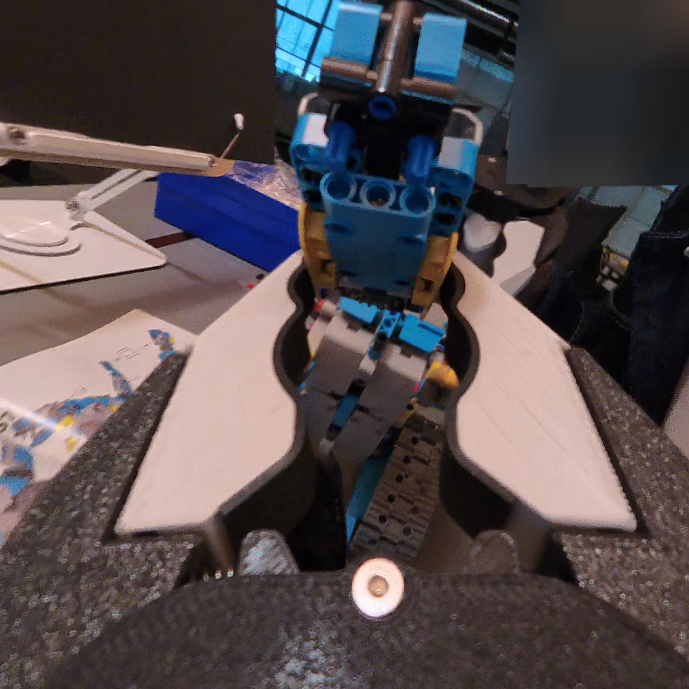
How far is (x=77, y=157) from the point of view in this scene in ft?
1.179

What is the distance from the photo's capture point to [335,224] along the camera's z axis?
9.8 centimetres

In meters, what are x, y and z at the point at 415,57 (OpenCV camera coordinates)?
(0.014, -0.056, 0.080)

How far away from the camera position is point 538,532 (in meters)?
0.064

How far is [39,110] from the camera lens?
1.071 ft

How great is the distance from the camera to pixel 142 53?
15.20 inches

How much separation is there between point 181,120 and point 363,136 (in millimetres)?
429

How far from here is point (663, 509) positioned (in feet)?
0.207

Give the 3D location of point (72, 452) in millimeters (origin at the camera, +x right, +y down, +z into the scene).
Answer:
(-154, 58, 283)

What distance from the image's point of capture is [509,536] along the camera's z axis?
0.068 m

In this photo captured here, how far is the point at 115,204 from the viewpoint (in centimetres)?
63.0

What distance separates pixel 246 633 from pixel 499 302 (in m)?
0.081

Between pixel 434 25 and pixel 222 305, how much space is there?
0.461m

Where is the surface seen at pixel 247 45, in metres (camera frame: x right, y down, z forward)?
(-0.113, -0.355, 0.501)

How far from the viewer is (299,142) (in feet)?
0.284
